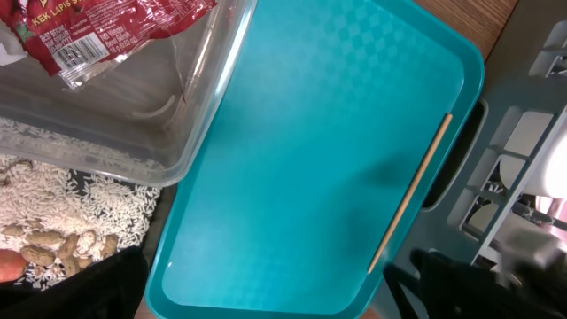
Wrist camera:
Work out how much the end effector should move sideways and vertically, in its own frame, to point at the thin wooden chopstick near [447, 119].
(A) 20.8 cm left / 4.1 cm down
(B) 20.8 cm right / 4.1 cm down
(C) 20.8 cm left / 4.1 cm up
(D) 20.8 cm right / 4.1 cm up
B

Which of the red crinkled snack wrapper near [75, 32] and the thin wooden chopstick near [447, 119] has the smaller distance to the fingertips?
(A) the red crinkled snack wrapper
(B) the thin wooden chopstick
A

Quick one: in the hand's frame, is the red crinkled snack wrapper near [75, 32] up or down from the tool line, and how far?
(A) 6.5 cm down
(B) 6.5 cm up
B

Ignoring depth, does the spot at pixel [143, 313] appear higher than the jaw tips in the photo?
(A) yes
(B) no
B

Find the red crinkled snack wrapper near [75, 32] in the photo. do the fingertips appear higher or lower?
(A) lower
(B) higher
A

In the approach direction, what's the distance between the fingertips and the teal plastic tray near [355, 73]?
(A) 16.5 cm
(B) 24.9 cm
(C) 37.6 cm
B

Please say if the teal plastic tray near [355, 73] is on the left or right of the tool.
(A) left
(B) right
B

